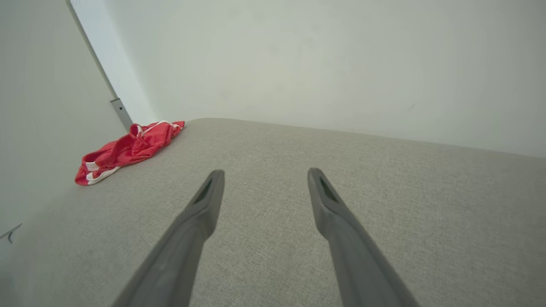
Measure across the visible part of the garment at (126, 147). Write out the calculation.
Actual span ≈ 6.5 cm
Opposite edges: (120, 137), (137, 163)
Apparent span = √((137 − 120)² + (163 − 137)²) = 31 px
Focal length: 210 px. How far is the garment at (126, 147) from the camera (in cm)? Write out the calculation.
Distance = focal length × actual span / apparent span = 210 × 6.5 / 31 = 44.0 cm
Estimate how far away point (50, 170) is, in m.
0.796
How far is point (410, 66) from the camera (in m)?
0.416
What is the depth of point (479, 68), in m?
0.359
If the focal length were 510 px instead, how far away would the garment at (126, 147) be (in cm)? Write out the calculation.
Distance = focal length × actual span / apparent span = 510 × 6.5 / 31 = 106.9 cm
